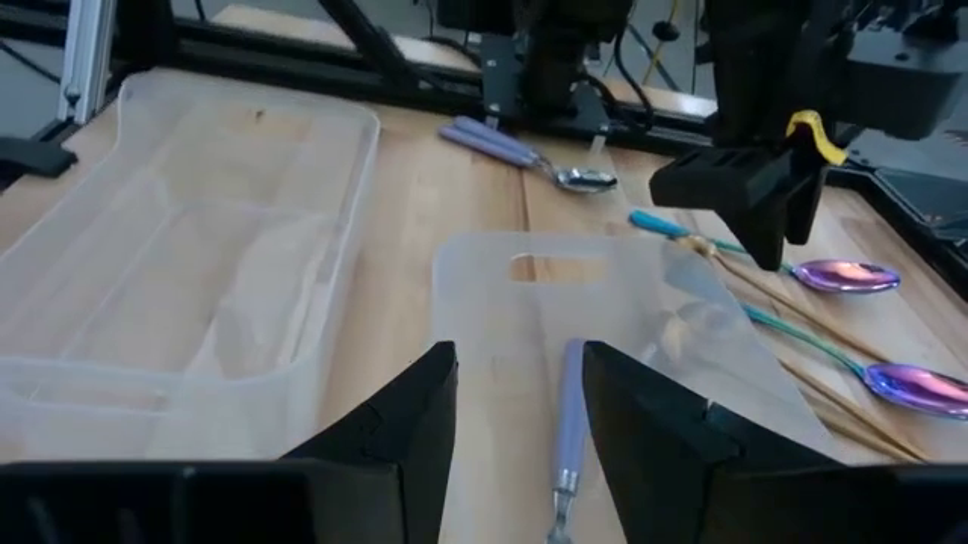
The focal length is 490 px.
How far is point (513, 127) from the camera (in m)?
0.485
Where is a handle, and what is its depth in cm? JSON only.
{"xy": [572, 414], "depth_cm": 26.2}
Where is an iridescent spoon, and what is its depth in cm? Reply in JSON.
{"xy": [828, 274], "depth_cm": 39.3}
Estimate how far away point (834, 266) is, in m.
0.399
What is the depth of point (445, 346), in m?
0.103
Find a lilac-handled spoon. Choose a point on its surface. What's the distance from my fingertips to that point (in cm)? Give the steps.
Where the fingertips would meet: at (529, 358), depth ≈ 10.9 cm
Lilac-handled spoon: at (469, 133), depth ≈ 46.1 cm
Ahead = object depth − fingertip depth = 46.1 − 10.9 = 35.2 cm
Right of the fingertips ≈ -2.2 cm
Down from the fingertips ≈ -15.2 cm
Distance = √(ahead² + right² + down²) = √(35.2² + (-2.2)² + (-15.2)²) = 38.4 cm
